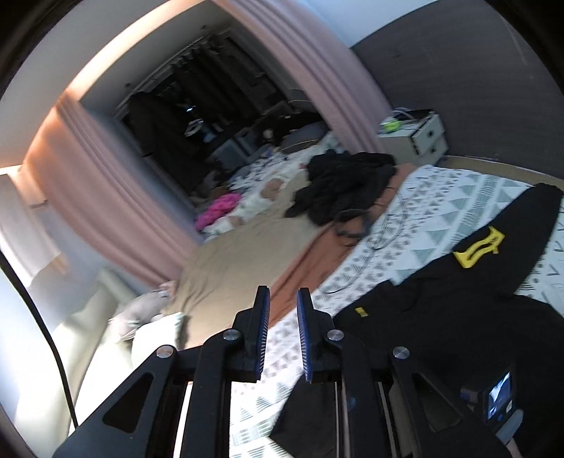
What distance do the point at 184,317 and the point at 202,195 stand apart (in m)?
1.442

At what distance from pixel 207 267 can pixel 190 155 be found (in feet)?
3.148

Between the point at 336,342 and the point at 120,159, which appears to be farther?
the point at 120,159

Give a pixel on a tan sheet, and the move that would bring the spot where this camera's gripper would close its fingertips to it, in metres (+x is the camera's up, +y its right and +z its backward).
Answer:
(243, 261), offset (-0.086, -0.194, -0.998)

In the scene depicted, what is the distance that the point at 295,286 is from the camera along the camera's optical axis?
804mm

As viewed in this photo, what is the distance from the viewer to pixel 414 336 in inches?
15.13

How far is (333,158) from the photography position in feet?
3.236

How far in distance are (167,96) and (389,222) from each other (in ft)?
6.663

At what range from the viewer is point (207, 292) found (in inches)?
43.43

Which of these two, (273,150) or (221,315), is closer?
(221,315)

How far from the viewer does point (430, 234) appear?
1.799ft

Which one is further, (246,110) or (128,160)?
(246,110)

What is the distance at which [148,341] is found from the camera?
2.770 feet

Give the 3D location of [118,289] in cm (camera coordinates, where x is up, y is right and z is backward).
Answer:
(-37.0, -118.1, -122.7)

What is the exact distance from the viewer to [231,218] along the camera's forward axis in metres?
1.479

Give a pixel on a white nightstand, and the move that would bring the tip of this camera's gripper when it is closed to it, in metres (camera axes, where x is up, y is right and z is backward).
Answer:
(416, 136), offset (0.676, 0.852, -0.926)

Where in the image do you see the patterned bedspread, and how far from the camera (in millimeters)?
[434,208], 592 millimeters

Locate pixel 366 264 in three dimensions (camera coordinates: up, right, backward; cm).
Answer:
(-8.3, 27.8, -66.2)

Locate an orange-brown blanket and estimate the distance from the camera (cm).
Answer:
[314,257], 83.0 cm

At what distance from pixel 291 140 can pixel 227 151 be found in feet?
2.835

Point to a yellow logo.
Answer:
[479,247]

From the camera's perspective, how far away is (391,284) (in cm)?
52.2
